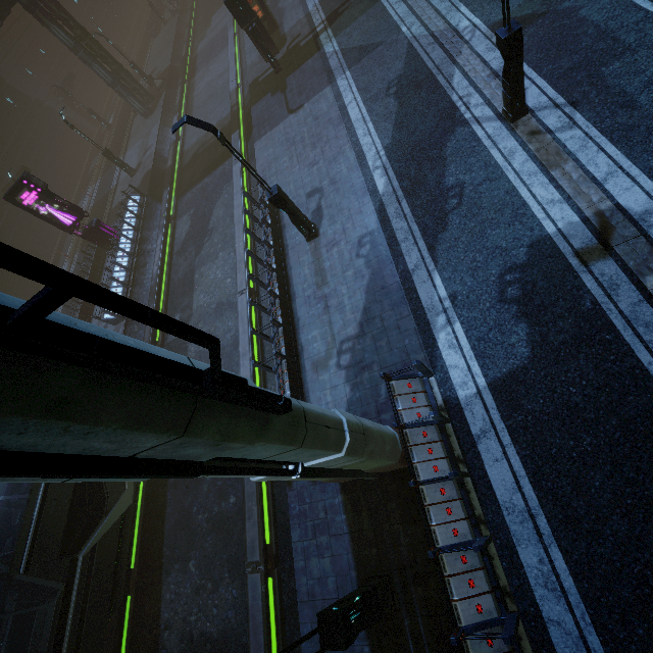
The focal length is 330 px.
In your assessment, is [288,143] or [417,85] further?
[288,143]

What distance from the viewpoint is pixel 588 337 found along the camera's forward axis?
7.09m

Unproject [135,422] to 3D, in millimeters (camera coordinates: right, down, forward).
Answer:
(-1440, 726, 2457)

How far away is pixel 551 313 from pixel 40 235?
4080 cm

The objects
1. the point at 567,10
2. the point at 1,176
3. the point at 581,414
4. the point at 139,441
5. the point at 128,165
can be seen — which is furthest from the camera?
the point at 1,176

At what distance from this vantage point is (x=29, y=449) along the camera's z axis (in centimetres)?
244

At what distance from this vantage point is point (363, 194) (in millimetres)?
12297

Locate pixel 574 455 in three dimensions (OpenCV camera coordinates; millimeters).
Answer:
(4931, 2562, 6480)

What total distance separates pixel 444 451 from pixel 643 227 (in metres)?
6.75

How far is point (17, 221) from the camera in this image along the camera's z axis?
96.9 ft

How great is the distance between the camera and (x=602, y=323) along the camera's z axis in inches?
277

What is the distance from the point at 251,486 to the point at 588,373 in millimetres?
9651

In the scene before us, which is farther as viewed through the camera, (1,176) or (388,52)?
(1,176)

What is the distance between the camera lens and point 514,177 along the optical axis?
9375 mm

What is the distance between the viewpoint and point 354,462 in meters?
5.97

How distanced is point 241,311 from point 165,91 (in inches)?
1225

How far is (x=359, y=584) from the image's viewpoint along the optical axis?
7.59 metres

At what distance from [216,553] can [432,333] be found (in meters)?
10.3

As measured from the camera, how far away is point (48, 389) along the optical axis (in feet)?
6.57

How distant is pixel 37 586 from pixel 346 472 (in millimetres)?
12497

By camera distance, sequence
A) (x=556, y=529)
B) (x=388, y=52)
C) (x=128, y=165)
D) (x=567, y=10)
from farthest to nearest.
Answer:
(x=128, y=165) > (x=388, y=52) > (x=567, y=10) > (x=556, y=529)

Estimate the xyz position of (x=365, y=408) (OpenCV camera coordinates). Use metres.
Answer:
(1.10, 2.29, 9.10)

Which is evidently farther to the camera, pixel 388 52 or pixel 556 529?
pixel 388 52
